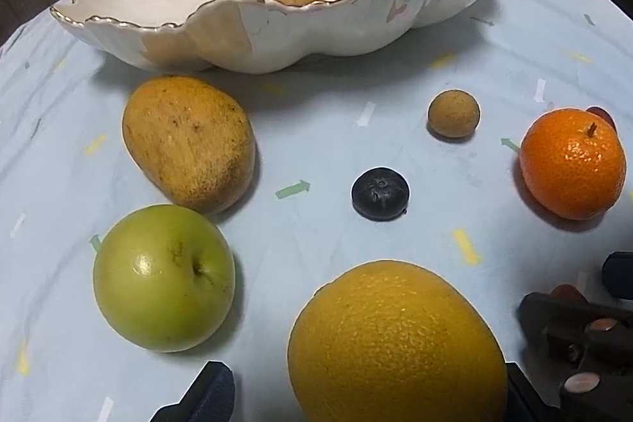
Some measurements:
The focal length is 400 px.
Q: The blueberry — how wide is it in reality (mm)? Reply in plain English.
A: Approximately 21 millimetres.
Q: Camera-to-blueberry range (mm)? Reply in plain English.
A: It's roughly 144 millimetres from the lens.
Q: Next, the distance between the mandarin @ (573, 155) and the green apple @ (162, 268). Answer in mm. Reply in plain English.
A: It comes to 142 millimetres.
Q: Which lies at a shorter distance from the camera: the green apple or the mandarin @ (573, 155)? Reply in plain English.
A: The closer one is the green apple.
